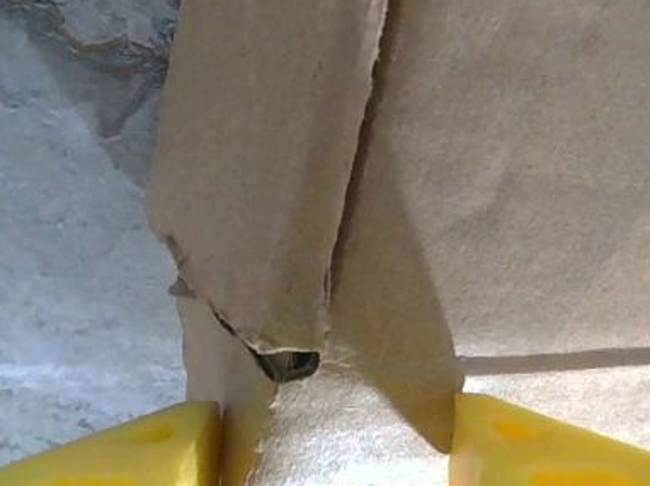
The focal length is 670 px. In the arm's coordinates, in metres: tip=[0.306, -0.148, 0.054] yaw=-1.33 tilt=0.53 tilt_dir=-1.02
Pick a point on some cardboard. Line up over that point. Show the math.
Cardboard: at (507, 124)
Where the gripper would land: (327, 435)
Gap right in the picture ≈ 0.022 m
Gap up in the picture ≈ 0.044 m
Picture right, in the arm's axes = (cos(yaw), sin(yaw)) = (cos(-1.33), sin(-1.33)) = (0.238, -0.971)
Picture up, in the arm's axes = (-sin(yaw), cos(yaw)) = (0.971, 0.238)
Move = gap right × picture right + gap up × picture up = 0.022 × (0.238, -0.971) + 0.044 × (0.971, 0.238) = (0.048, -0.011) m
Goal = tip + move = (0.306, -0.148) + (0.048, -0.011) = (0.354, -0.159) m
Length of the move = √(0.048² + (-0.011)²) = 0.049 m
Lined up to begin with (within 0.02 m)? 0.049 ≥ 0.02, so no
